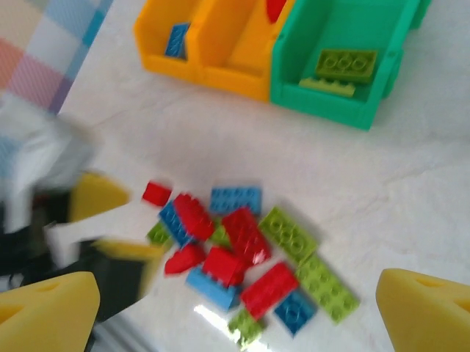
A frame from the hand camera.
- Operator check: the blue brick @ 296,309 left or right of TCP?
= right
- Looking at the gripper, is the small red plastic brick @ 277,282 off to its left or its right?
= right
- How far are you from the long lime green lego @ 324,286? Measure from the fingertips. Report lengths in cm. Number only.
= 24.0
- Looking down the gripper's axis, how far ahead of the tips is the small red plastic brick @ 277,282, in cm? Number only.
= 16.1
- Does the TCP fall short of the blue brick @ 296,309 after 30 cm along its heading? Return a boolean.
= False
- Does the hand have to go higher or lower in its camera image to point at the blue brick @ 296,309?
= down
